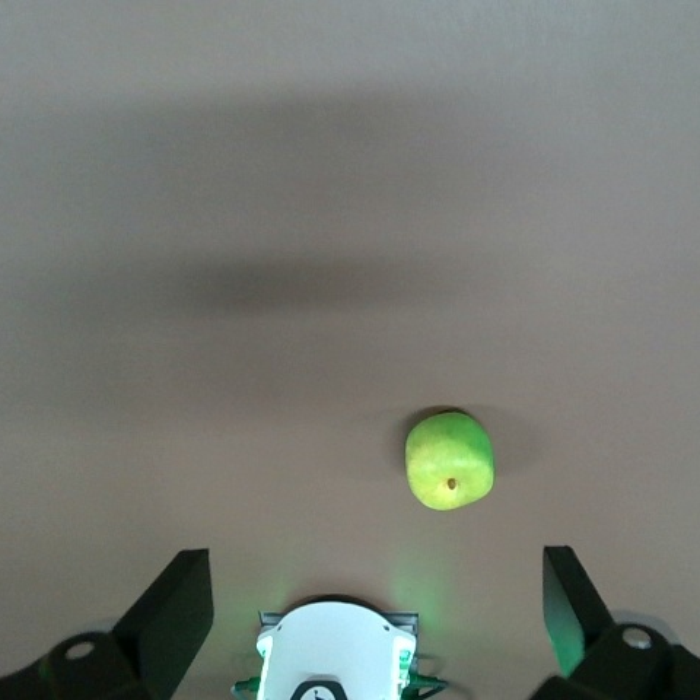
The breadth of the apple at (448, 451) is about 0.071 m.
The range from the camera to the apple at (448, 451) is 0.464 m.
